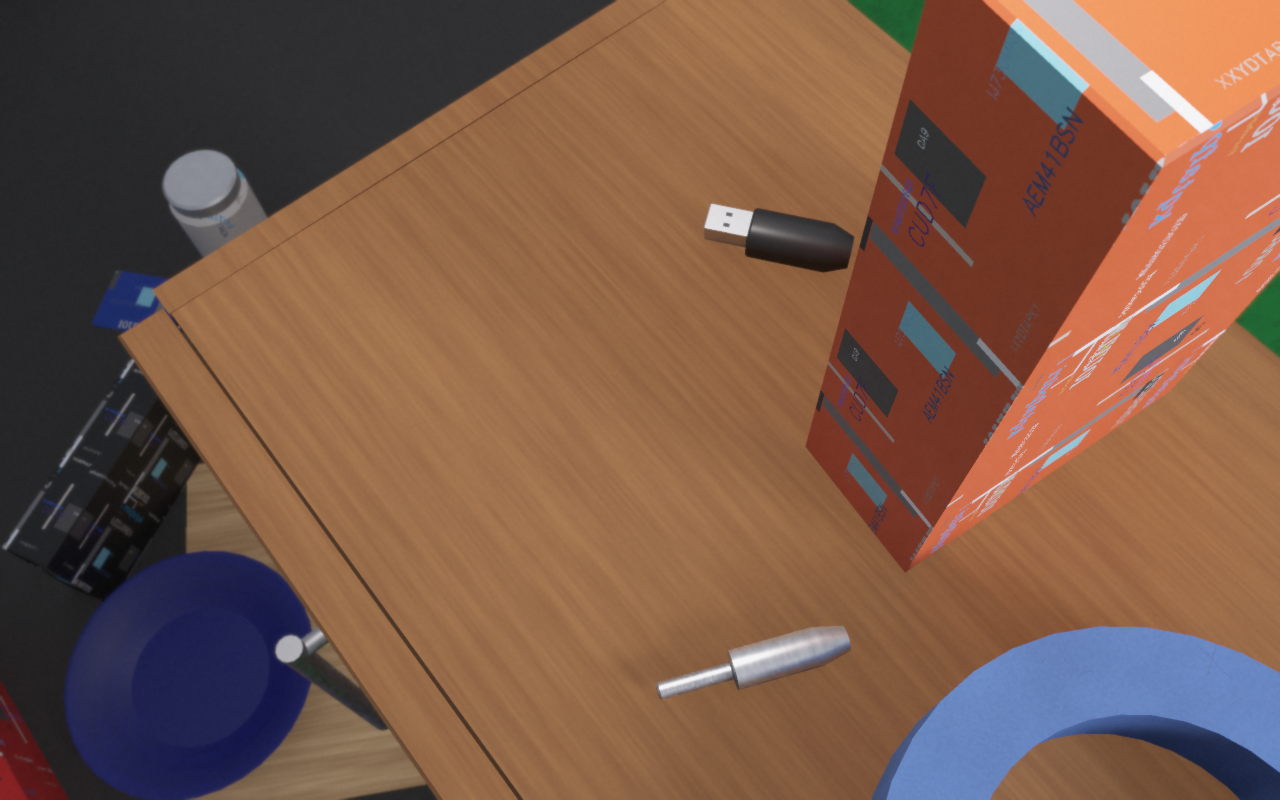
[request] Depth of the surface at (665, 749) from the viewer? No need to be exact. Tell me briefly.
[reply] 0.26 m, roughly.
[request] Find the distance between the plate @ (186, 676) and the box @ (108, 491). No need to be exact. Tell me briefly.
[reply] approx 0.14 m
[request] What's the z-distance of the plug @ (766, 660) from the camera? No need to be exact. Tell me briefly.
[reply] Roughly 0.25 m.
